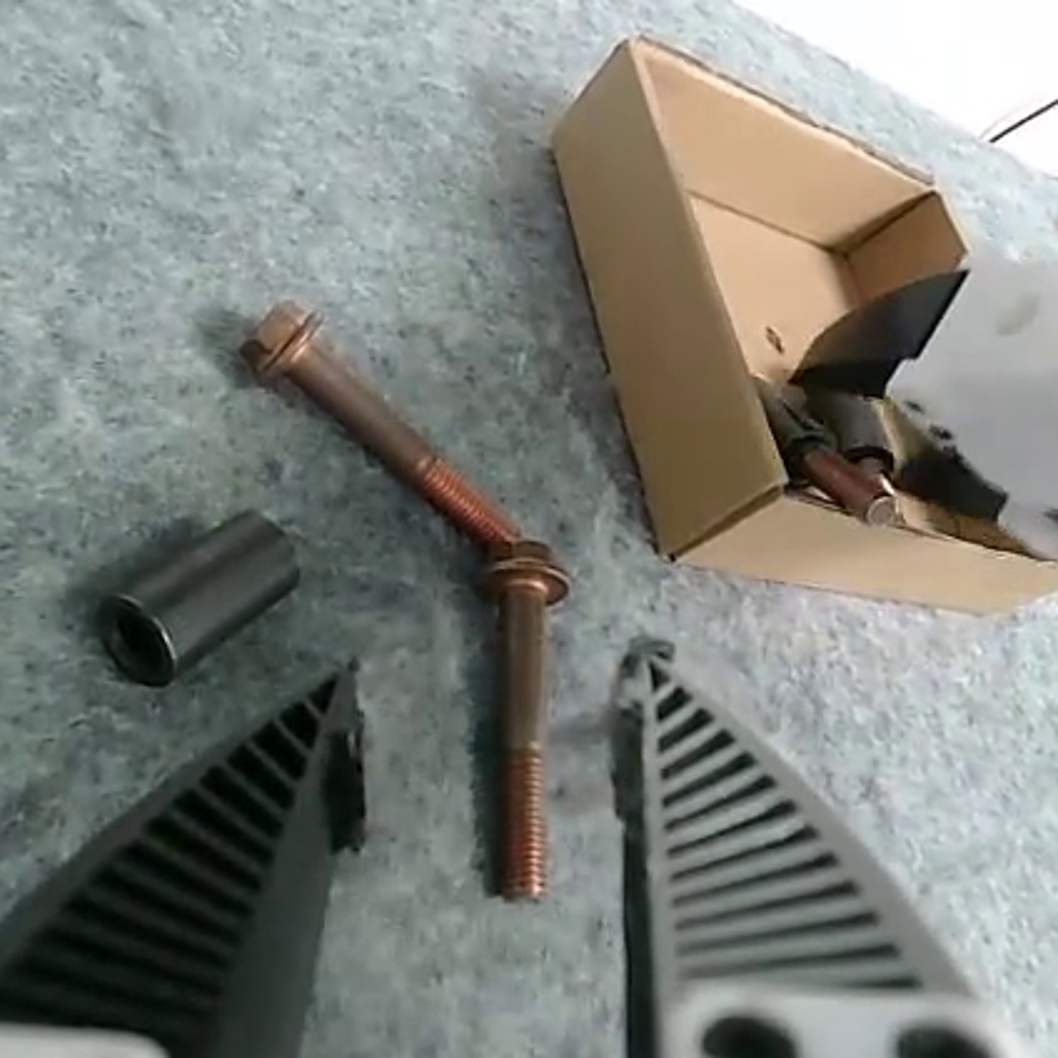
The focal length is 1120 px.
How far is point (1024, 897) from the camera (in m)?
0.29
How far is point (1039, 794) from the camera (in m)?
0.32
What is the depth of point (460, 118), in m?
0.33
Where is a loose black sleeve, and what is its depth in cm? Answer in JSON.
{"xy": [203, 597], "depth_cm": 18.6}
